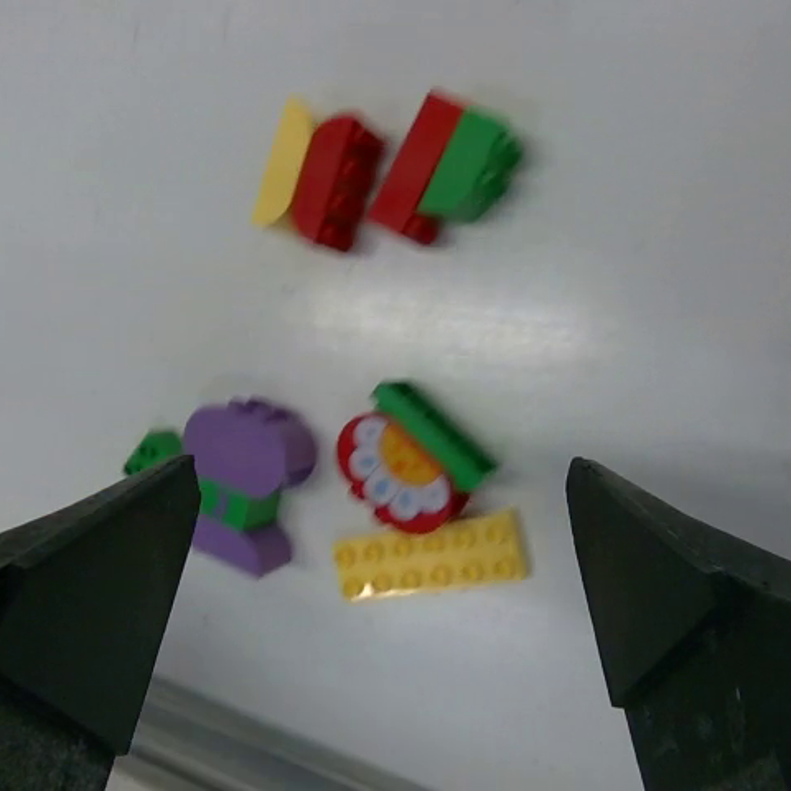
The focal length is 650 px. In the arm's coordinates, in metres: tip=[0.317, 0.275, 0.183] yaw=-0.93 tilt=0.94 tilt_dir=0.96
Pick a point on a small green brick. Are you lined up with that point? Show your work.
Small green brick: pixel (483, 152)
Spot straight below the gripper: (534, 432)
Error right in the picture ≈ -0.015 m
Error up in the picture ≈ 0.121 m
Picture right, in the arm's axes = (cos(yaw), sin(yaw)) = (cos(-0.93), sin(-0.93)) = (0.598, -0.802)
Picture up, in the arm's axes = (-sin(yaw), cos(yaw)) = (0.802, 0.598)
Move = error right × picture right + error up × picture up = -0.015 × (0.598, -0.802) + 0.121 × (0.802, 0.598) = (0.088, 0.084) m
Goal = tip + move = (0.317, 0.275) + (0.088, 0.084) = (0.405, 0.359) m
Distance to move = √(0.088² + 0.084²) = 0.122 m
Lined up (within 0.02 m)? 0.122 ≥ 0.02, so no
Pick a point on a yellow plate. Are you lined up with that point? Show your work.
Yellow plate: pixel (294, 135)
Spot straight below the gripper: (534, 432)
Error right in the picture ≈ -0.107 m
Error up in the picture ≈ 0.140 m
Picture right, in the arm's axes = (cos(yaw), sin(yaw)) = (cos(-0.93), sin(-0.93)) = (0.598, -0.802)
Picture up, in the arm's axes = (-sin(yaw), cos(yaw)) = (0.802, 0.598)
Move = error right × picture right + error up × picture up = -0.107 × (0.598, -0.802) + 0.140 × (0.802, 0.598) = (0.048, 0.170) m
Goal = tip + move = (0.317, 0.275) + (0.048, 0.170) = (0.365, 0.445) m
Distance to move = √(0.048² + 0.170²) = 0.177 m
Lined up (within 0.02 m)? 0.177 ≥ 0.02, so no
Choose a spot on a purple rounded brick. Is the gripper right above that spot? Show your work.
Purple rounded brick: pixel (249, 445)
Spot straight below the gripper: (534, 432)
Error right in the picture ≈ -0.135 m
Error up in the picture ≈ -0.008 m
Picture right, in the arm's axes = (cos(yaw), sin(yaw)) = (cos(-0.93), sin(-0.93)) = (0.598, -0.802)
Picture up, in the arm's axes = (-sin(yaw), cos(yaw)) = (0.802, 0.598)
Move = error right × picture right + error up × picture up = -0.135 × (0.598, -0.802) + (-0.008) × (0.802, 0.598) = (-0.087, 0.103) m
Goal = tip + move = (0.317, 0.275) + (-0.087, 0.103) = (0.230, 0.378) m
Distance to move = √((-0.087)² + 0.103²) = 0.135 m
Lined up (within 0.02 m)? 0.135 ≥ 0.02, so no
